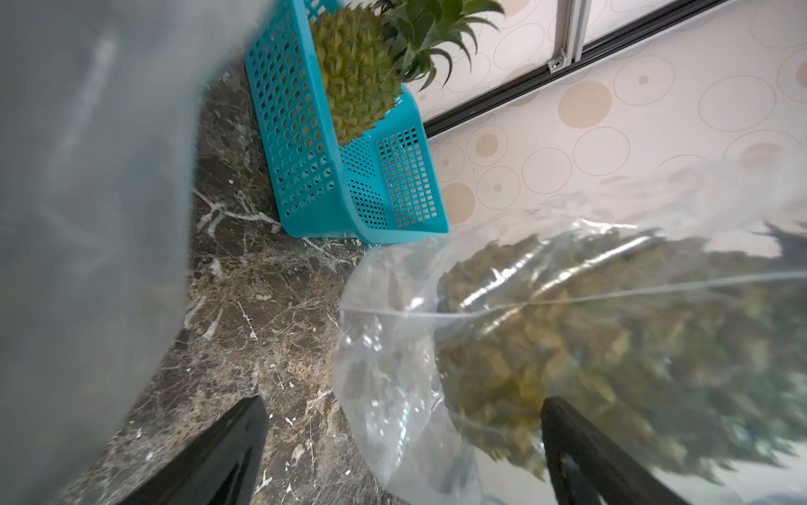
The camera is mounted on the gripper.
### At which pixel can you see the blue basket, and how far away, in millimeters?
(x=305, y=153), 250 mm

